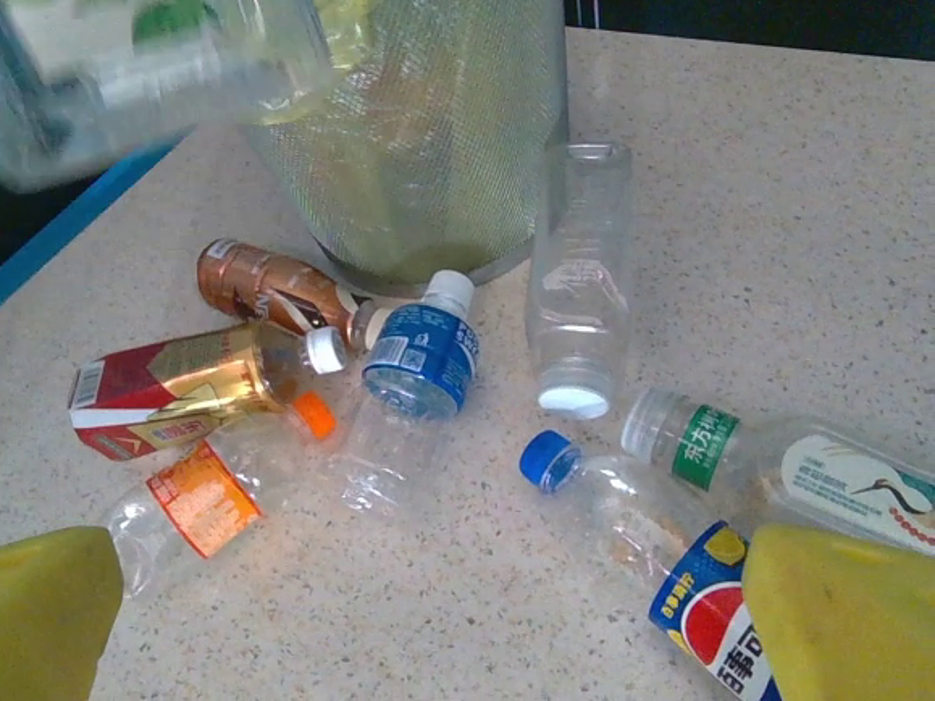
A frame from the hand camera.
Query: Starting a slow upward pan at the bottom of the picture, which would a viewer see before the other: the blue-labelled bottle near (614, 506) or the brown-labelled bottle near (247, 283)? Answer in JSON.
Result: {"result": "the blue-labelled bottle"}
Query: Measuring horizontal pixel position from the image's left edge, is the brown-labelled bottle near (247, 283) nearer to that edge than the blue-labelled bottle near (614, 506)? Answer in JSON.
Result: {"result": "yes"}
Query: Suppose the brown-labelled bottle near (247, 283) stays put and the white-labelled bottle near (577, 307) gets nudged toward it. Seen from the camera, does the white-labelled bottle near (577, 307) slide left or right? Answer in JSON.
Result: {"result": "left"}
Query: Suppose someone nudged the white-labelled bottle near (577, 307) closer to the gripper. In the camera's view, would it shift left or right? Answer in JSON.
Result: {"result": "left"}
